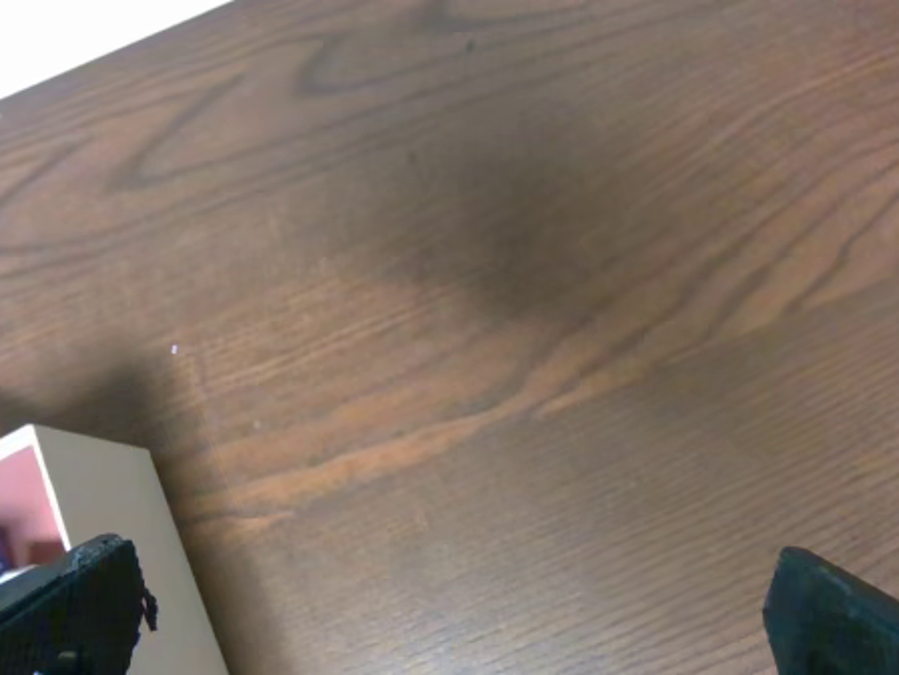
Operator: Could you estimate how far the box at [61, 485] is from the fingertips of the gripper (m)? Roughly is fine.
Robot: I estimate 0.25 m.
